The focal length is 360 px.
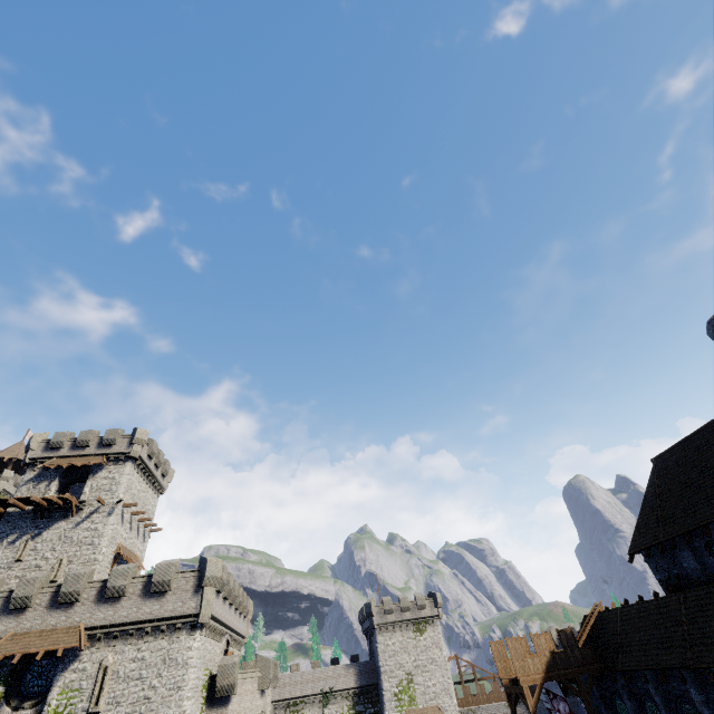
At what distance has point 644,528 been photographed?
2561 cm

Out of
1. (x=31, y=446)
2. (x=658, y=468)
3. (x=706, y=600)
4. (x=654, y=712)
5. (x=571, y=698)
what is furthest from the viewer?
(x=571, y=698)

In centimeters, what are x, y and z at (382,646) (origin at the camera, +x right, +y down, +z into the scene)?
(357, 4116, 5075)

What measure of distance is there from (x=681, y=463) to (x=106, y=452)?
50907mm

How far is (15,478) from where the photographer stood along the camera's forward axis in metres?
66.4

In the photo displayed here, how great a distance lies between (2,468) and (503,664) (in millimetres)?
90872

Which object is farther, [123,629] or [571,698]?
[571,698]

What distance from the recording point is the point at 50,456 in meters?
37.1

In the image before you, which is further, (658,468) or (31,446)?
(31,446)

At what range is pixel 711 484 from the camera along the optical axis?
21719mm

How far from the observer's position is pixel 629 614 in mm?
24734

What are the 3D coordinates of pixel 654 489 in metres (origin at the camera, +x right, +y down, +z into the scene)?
(21.89, 9.73, 26.28)

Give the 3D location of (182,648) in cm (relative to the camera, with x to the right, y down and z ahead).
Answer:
(-1191, 1989, 2434)

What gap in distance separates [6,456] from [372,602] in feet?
233

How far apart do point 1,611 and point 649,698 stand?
4269cm

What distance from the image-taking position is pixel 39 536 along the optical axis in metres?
32.7

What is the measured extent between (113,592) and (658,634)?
36025mm

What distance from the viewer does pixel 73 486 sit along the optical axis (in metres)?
40.9

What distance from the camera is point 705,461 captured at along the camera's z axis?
75.0 feet

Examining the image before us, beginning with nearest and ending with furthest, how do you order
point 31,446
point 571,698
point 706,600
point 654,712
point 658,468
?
point 706,600, point 654,712, point 658,468, point 31,446, point 571,698

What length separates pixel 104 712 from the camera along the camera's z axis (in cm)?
2203

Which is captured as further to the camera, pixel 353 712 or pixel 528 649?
pixel 353 712

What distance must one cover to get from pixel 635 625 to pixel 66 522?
4703 centimetres
